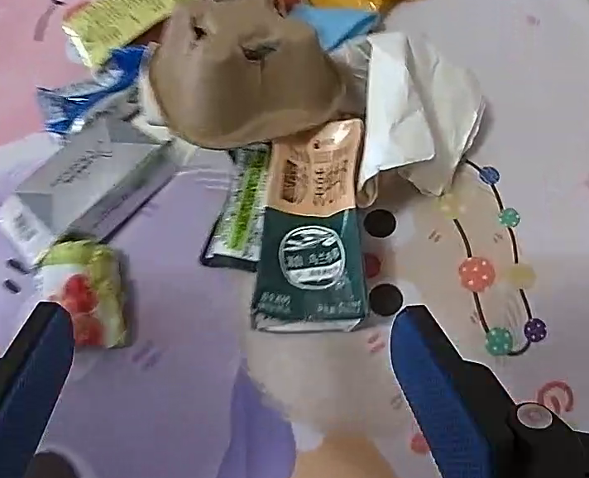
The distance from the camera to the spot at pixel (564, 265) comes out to 257 mm.
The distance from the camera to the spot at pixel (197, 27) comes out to 248 mm.
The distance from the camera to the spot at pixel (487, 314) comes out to 252 mm.
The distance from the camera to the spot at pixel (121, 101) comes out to 331 mm.
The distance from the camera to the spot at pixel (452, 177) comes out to 293 mm.
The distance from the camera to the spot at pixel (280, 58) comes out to 247 mm.
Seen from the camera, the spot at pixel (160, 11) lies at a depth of 367 mm.
